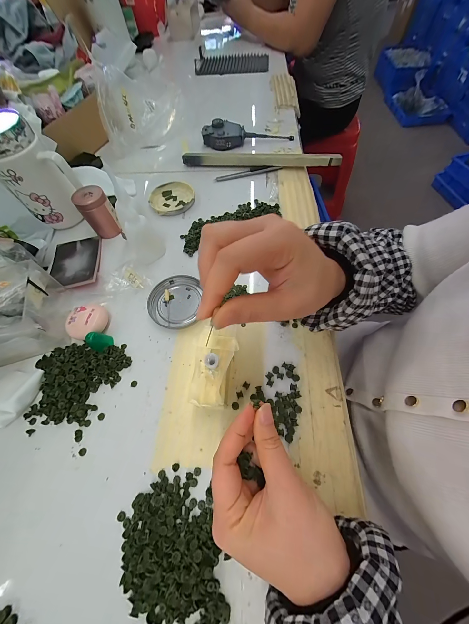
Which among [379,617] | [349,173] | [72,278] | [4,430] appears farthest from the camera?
[349,173]

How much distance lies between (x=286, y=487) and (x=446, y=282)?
237 millimetres

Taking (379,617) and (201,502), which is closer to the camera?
(379,617)

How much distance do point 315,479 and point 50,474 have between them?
25.9 cm

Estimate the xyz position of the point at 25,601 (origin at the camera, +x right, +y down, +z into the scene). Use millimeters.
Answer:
(-170, 236, 184)

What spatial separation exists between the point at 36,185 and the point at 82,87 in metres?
0.29

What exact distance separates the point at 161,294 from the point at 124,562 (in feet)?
0.87

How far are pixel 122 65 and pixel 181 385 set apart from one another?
0.97 meters

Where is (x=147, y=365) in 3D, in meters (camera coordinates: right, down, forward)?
(-0.104, 0.064, 0.270)

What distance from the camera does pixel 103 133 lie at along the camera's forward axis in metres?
0.46

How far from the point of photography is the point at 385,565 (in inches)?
5.23

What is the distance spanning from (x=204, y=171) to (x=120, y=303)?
31.3 cm

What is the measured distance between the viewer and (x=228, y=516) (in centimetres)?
14.4

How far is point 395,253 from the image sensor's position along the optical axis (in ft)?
0.86

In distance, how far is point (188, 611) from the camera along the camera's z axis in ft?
0.57

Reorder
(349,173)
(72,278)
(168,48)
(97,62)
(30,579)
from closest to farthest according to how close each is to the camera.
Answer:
(30,579) → (72,278) → (97,62) → (168,48) → (349,173)

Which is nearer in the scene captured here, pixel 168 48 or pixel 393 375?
pixel 393 375

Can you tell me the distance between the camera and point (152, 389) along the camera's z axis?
10.12 inches

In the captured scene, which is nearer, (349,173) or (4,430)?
(4,430)

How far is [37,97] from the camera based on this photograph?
0.39 metres

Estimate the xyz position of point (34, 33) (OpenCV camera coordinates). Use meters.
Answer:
(-0.490, -0.686, 0.554)

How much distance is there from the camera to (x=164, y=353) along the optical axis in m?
0.28

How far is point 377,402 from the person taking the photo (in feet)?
0.91
